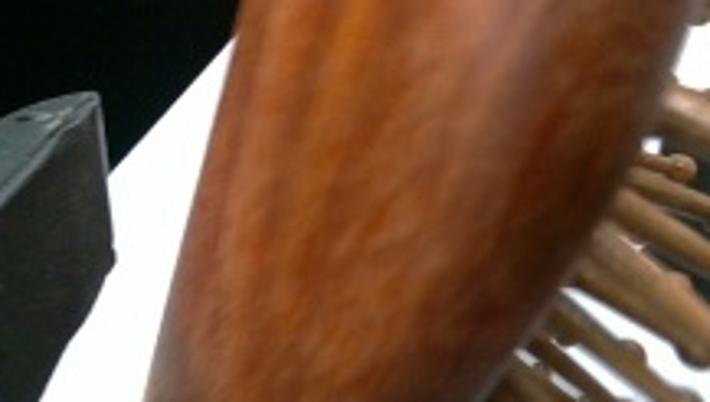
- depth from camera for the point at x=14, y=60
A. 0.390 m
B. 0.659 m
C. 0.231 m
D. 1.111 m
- D.
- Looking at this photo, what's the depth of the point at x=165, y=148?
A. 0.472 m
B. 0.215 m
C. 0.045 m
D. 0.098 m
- A.
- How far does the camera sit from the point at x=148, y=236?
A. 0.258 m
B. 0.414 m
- B.
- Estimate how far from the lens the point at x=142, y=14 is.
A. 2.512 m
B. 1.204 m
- B.
